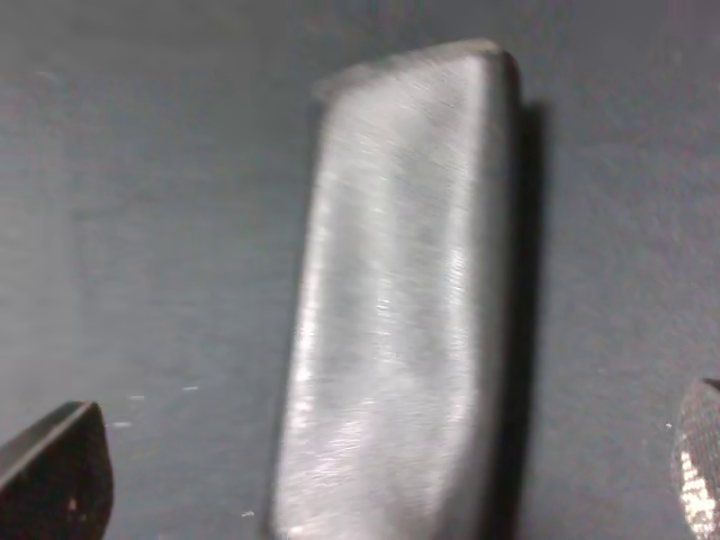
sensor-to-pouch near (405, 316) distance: 215 millimetres
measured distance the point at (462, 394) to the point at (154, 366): 126 millimetres
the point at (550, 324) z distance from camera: 241 millimetres
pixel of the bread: Bread not visible
